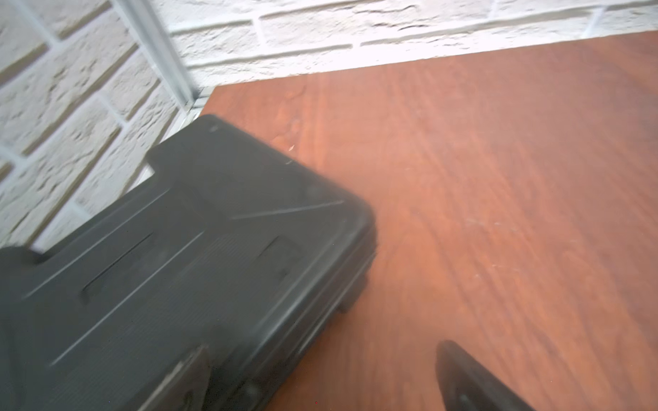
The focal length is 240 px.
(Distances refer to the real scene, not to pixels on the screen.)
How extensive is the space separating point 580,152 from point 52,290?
1.350 ft

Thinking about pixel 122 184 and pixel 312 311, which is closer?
pixel 312 311

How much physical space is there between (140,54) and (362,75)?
31.8cm

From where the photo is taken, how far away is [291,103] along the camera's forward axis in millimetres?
338

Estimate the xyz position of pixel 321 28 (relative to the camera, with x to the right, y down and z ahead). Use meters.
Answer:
(-0.013, -0.278, 0.413)

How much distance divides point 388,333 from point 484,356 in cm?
5.6

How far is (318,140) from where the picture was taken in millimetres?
282

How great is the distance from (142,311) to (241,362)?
0.202 ft

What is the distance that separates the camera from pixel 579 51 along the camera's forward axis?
0.330m

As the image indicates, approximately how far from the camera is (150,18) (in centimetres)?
33.2

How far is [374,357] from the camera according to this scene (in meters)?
0.145

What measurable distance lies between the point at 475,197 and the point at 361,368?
160 millimetres

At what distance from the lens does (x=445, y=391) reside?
0.276 feet

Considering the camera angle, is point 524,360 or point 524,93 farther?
point 524,93

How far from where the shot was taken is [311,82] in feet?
1.186

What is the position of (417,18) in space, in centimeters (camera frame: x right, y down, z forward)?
(13.7, -27.0, 38.3)

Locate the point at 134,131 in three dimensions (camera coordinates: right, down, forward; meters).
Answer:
(-0.275, -0.098, 0.338)

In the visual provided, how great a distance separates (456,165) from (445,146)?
1.09 inches

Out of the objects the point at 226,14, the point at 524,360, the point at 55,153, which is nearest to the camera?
the point at 524,360

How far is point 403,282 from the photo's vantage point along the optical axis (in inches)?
6.76

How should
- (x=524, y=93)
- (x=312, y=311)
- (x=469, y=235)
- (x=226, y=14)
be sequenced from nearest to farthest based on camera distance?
(x=312, y=311), (x=469, y=235), (x=524, y=93), (x=226, y=14)

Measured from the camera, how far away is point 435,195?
0.706 feet
